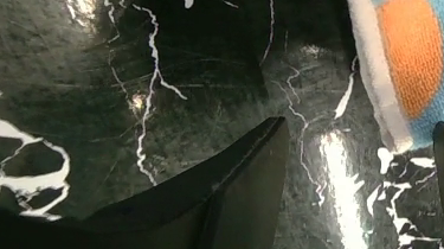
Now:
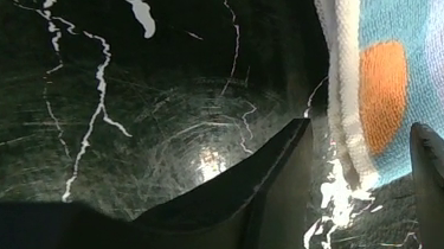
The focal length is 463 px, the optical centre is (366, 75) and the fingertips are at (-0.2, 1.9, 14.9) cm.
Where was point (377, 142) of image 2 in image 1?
[412, 106]
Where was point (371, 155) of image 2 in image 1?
[406, 120]
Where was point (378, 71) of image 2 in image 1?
[402, 28]
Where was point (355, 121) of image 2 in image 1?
[386, 83]
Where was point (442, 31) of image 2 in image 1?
out of view
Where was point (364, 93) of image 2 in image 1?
[391, 52]
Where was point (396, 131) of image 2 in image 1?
[433, 95]
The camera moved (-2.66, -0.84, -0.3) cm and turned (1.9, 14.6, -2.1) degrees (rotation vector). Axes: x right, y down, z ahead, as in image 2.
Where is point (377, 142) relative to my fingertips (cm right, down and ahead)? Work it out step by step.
Match in image 1: (412, 106)
Lens distortion: small
Corrected for the turn = (412, 106) rotated by (-1.9, -14.6, 2.1) degrees = (292, 121)
Disparity in x = 292 - 377 = -85 px
Pixels from centre = 292 - 366 = -74 px
Depth = (focal length * move right - pixels from centre * move ahead) / disparity = (463 * (-2.66) - (-74) * (-0.3)) / (-85) = (-1231.58 - 22.2) / (-85) = -1253.78 / (-85) = 14.8 cm
Right of the camera = (x - centre x) * depth / focal length = (377 - 366) * 14.8 / 463 = 0.4 cm
Down from the camera = (y - centre y) * depth / focal length = (142 - 75) * 14.8 / 463 = 2.1 cm
Offset = (right, down, depth) - fingertips = (0.4, 2.1, 14.8) - (-0.2, 1.9, 14.9) = (0.6, 0.2, -0.1) cm
Between the fingers? yes
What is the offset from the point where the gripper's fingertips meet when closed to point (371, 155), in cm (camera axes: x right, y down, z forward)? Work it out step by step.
Match in image 1: (406, 120)
Lens distortion: small
Corrected for the turn = (406, 120) rotated by (-1.9, -14.6, 2.1) degrees = (285, 135)
Disparity in x = 285 - 371 = -86 px
Pixels from centre = 285 - 366 = -81 px
Depth = (focal length * move right - pixels from centre * move ahead) / disparity = (463 * (-2.66) - (-81) * (-0.3)) / (-86) = (-1231.58 - 24.3) / (-86) = -1255.88 / (-86) = 14.6 cm
Right of the camera = (x - centre x) * depth / focal length = (371 - 366) * 14.6 / 463 = 0.2 cm
Down from the camera = (y - centre y) * depth / focal length = (155 - 75) * 14.6 / 463 = 2.5 cm
Offset = (right, down, depth) - fingertips = (0.2, 2.5, 14.6) - (-0.2, 1.9, 14.9) = (0.4, 0.6, -0.3) cm
Between the fingers? yes
